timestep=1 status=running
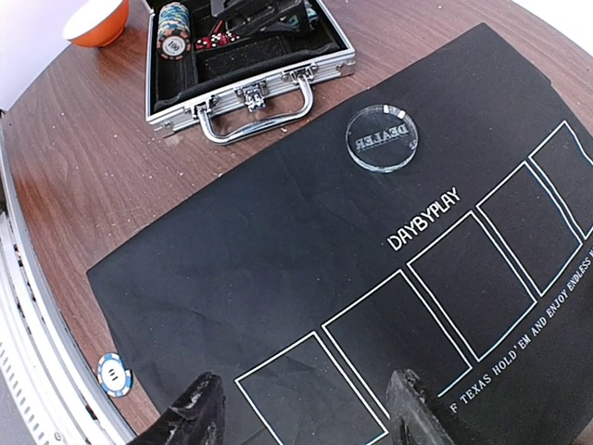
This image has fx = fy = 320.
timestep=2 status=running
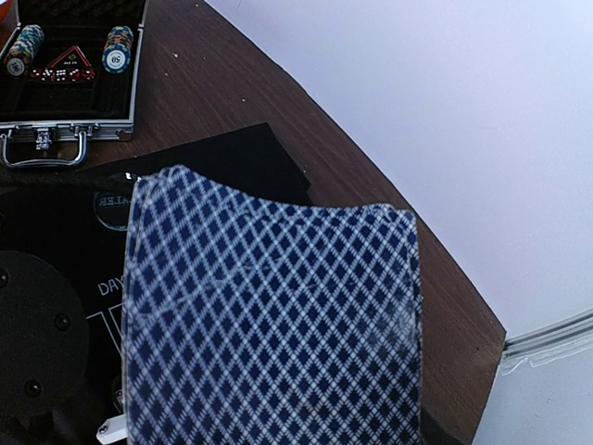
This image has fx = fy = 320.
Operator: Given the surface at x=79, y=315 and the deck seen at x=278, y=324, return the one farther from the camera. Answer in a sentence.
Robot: The surface at x=79, y=315 is the more distant one.
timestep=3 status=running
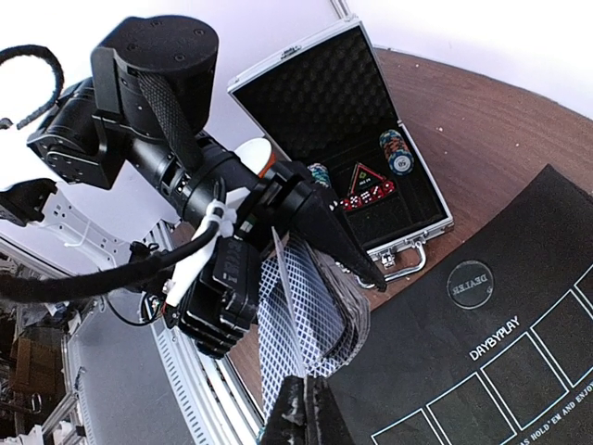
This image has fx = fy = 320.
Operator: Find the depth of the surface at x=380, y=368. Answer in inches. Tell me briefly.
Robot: About 14 in from the camera.
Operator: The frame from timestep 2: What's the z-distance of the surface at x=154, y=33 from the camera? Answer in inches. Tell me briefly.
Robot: Close to 17 in.
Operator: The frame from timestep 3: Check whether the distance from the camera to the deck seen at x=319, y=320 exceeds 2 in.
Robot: Yes.
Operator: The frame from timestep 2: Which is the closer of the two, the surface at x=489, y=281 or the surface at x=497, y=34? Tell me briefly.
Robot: The surface at x=497, y=34.
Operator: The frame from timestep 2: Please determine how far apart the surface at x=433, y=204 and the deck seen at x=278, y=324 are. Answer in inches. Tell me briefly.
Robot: 19 in
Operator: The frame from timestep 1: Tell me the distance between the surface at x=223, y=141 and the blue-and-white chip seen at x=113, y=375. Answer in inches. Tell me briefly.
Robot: roughly 9 in
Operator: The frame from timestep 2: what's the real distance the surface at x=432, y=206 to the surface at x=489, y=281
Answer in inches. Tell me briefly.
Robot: Close to 7 in.
